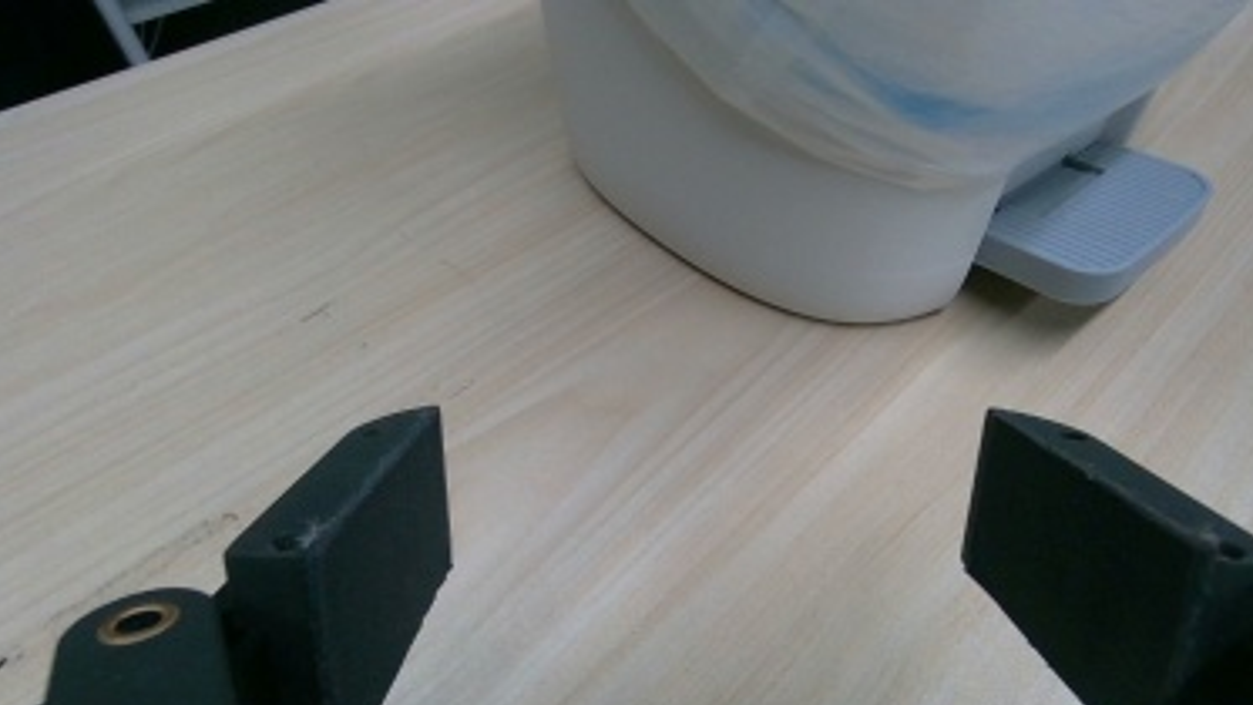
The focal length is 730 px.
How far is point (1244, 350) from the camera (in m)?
0.207
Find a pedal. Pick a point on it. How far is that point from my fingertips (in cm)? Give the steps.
Where the fingertips would meet: pixel (707, 451), depth ≈ 11.4 cm
Pedal: pixel (1090, 219), depth ≈ 20.3 cm
Forward = object depth - fingertip depth = 20.3 - 11.4 = 8.9 cm
Right of the fingertips ≈ 11.5 cm
Down from the fingertips ≈ -5.9 cm
Straight-line distance = √(forward² + right² + down²) = √(8.9² + 11.5² + (-5.9)²) = 15.7 cm
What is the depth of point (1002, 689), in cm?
15.0
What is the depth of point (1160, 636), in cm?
6.9
